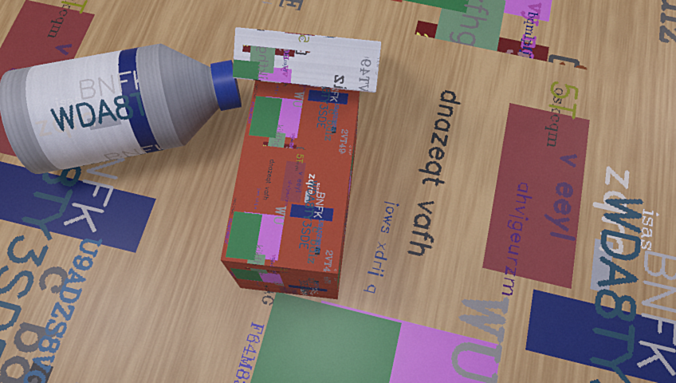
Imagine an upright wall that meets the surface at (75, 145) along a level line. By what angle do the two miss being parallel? 24 degrees
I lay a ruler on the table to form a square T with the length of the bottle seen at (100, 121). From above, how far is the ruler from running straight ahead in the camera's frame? 12 degrees
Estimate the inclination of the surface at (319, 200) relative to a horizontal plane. 0 degrees
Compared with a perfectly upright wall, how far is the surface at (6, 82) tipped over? 73 degrees
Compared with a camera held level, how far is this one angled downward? 69 degrees
